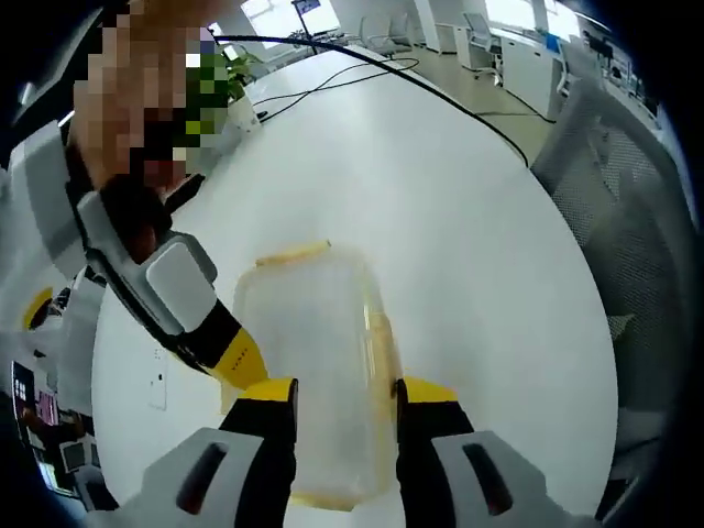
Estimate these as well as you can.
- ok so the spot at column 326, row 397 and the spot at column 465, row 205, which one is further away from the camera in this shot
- The spot at column 465, row 205
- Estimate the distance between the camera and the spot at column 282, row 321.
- 0.230 meters
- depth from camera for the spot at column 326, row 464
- 0.153 meters
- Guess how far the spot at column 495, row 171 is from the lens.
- 0.237 meters
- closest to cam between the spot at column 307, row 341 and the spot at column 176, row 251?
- The spot at column 176, row 251
